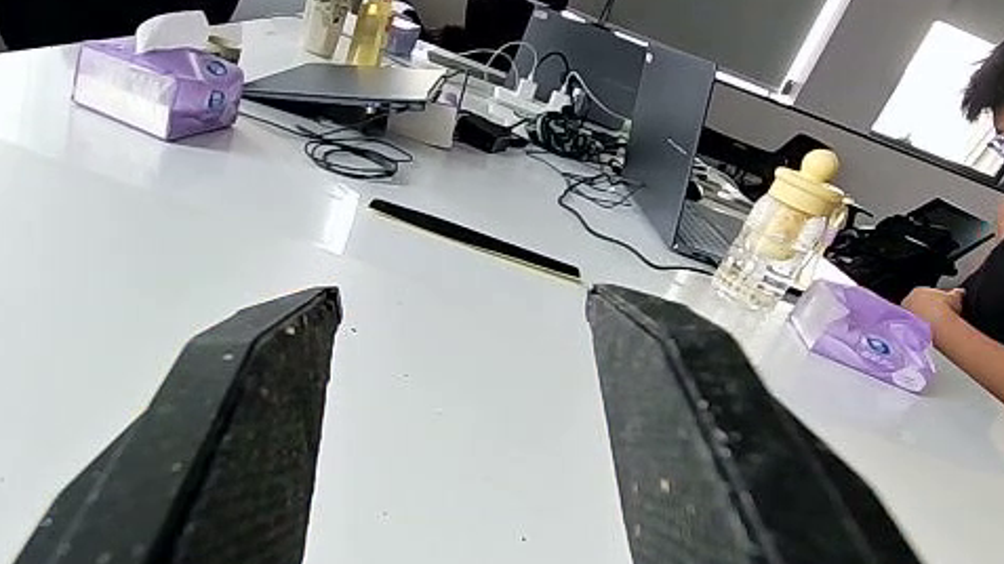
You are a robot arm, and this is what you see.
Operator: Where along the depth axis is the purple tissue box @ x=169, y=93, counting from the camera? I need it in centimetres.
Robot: 55.1 centimetres
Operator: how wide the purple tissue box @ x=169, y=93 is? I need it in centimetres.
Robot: 7.3 centimetres
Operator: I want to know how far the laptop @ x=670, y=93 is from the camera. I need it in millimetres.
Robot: 881 millimetres
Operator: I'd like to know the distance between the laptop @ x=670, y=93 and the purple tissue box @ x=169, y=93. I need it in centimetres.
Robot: 64.5 centimetres
